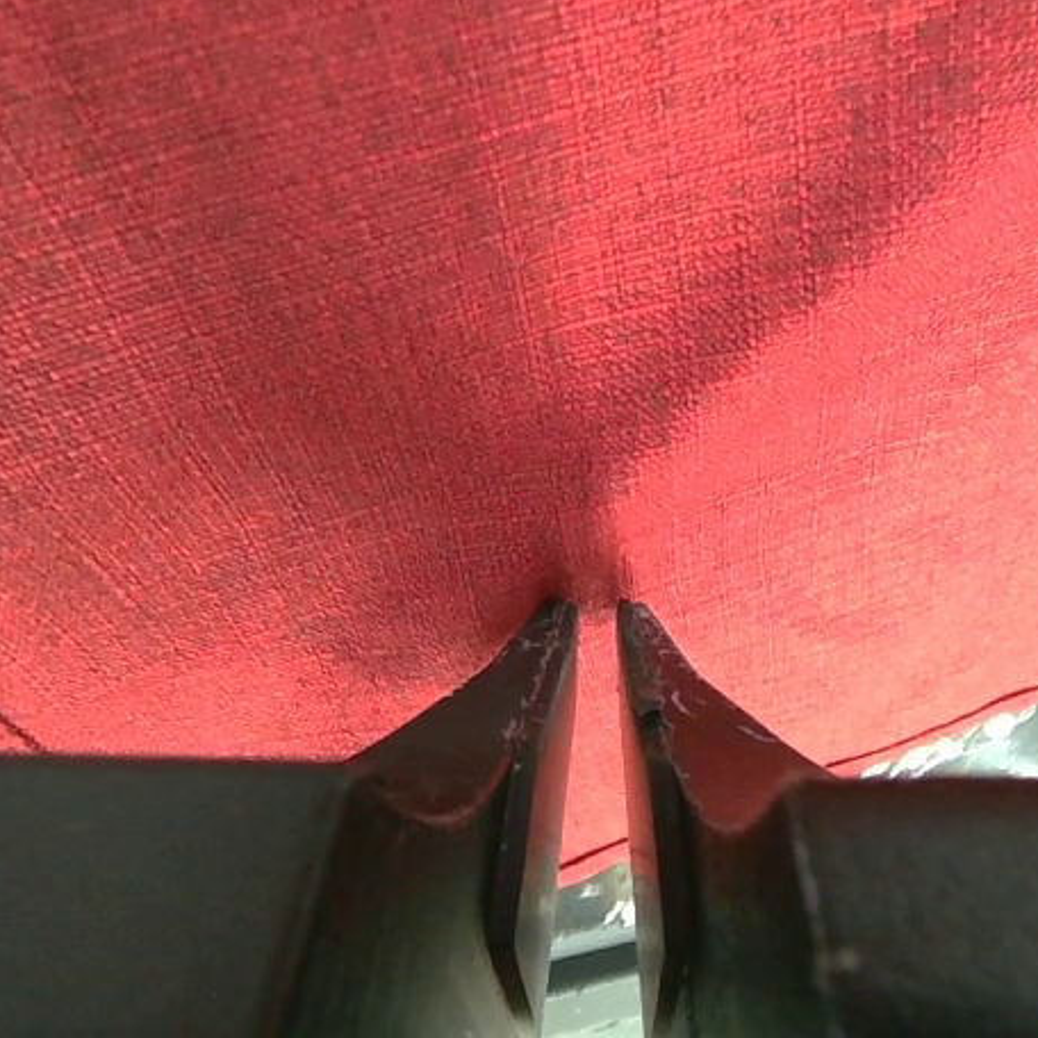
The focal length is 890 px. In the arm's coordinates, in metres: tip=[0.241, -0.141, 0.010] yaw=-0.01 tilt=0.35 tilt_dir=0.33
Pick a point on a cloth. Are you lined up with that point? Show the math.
Cloth: pixel (843, 308)
Where the gripper would land: (588, 609)
Offset right in the image: about 0.037 m
Offset up in the image: about 0.050 m
Image right, in the arm's axes = (cos(yaw), sin(yaw)) = (cos(-0.01), sin(-0.01)) = (1.000, -0.010)
Image up, in the arm's axes = (-sin(yaw), cos(yaw)) = (0.010, 1.000)
Move = offset right * image right + offset up * image up = 0.037 * (1.000, -0.010) + 0.050 * (0.010, 1.000) = (0.037, 0.050) m
Goal = tip + move = (0.241, -0.141) + (0.037, 0.050) = (0.278, -0.091) m
Length of the move = sqrt(0.037^2 + 0.050^2) = 0.062 m
Lined up (within 0.02 m)? 0.062 >= 0.02, so no
